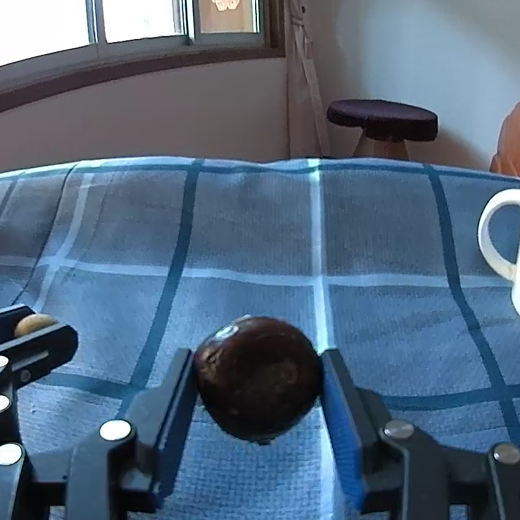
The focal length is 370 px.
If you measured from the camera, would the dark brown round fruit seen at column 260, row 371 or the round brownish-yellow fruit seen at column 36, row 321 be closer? the dark brown round fruit
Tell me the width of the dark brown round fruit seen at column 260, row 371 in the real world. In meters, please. around 0.038 meters
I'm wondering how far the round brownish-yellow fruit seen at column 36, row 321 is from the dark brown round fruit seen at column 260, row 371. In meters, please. around 0.113 meters
